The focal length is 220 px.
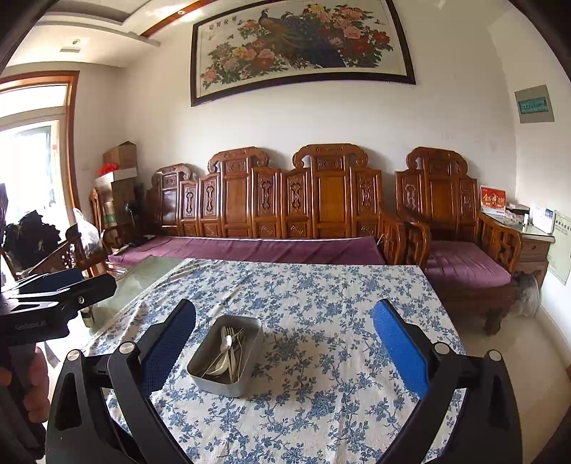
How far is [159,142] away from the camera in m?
1.736

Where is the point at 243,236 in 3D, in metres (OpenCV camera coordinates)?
(-0.306, -0.034, 1.642)

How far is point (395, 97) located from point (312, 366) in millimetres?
1660

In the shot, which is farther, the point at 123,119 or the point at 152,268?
the point at 123,119

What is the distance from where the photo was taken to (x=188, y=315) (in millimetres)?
105

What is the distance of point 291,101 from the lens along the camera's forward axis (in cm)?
137.4

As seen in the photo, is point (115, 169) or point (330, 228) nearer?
point (330, 228)

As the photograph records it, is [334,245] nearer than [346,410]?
No

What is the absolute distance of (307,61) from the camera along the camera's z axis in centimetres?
120.6

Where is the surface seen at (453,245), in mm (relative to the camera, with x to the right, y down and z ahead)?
(1114, 31, 1130)

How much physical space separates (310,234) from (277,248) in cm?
28.6

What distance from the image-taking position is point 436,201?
49.06 inches

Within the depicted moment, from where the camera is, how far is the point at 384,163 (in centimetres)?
135.7

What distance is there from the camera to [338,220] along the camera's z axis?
145.1cm

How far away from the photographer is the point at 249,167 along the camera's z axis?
156.1 cm

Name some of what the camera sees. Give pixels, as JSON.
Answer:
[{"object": "tin", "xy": [218, 379]}]

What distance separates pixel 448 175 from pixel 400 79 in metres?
0.771

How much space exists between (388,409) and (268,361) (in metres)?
0.285
